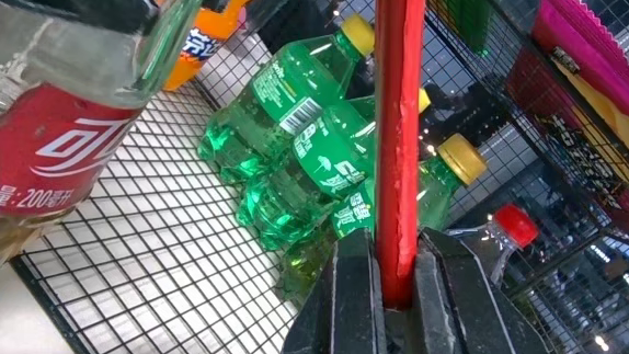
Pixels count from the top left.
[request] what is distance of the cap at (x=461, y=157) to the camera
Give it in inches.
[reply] 10.5in
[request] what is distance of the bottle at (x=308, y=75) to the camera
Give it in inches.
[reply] 12.1in
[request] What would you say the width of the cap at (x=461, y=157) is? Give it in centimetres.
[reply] 2.0cm
